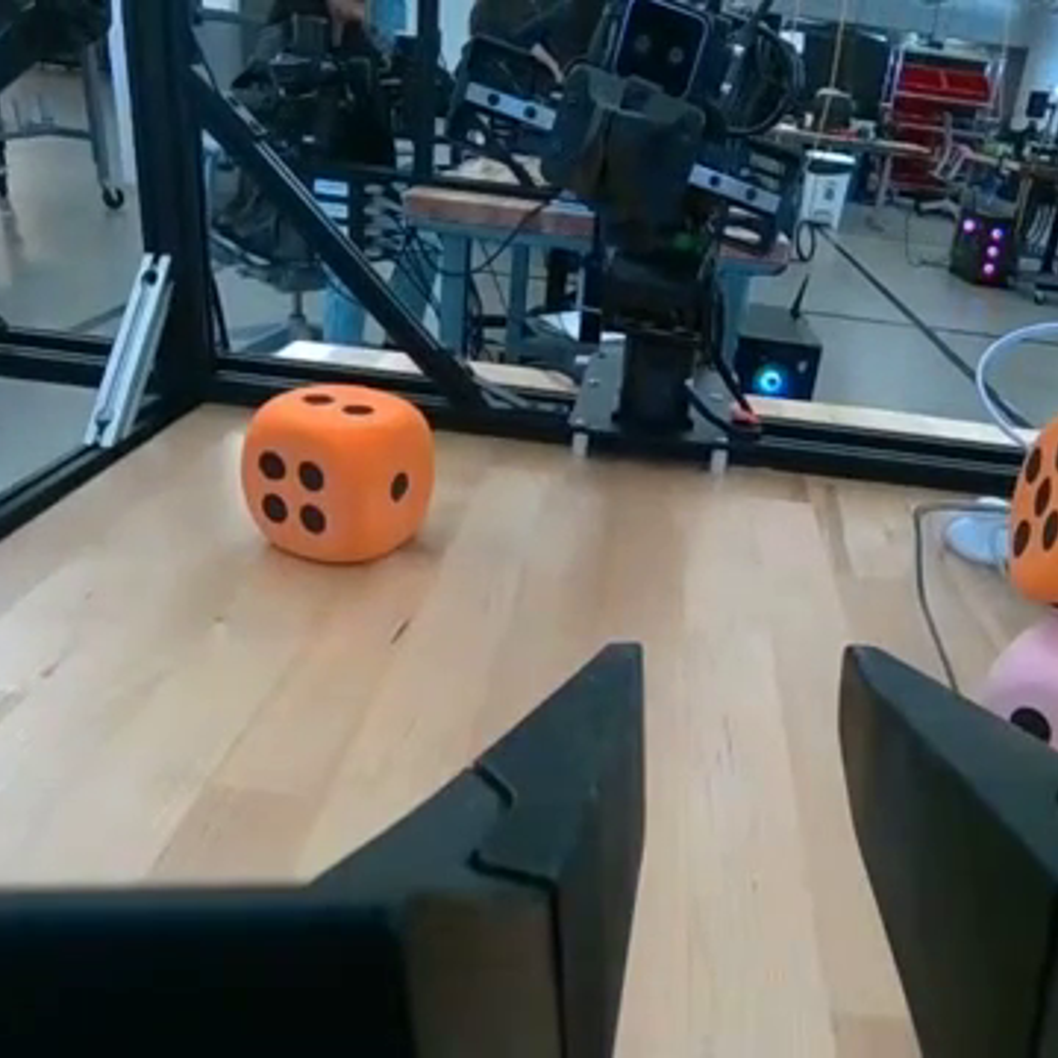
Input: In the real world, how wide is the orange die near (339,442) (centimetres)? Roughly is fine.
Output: 10 cm
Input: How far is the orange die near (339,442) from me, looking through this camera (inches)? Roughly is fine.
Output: 20 in
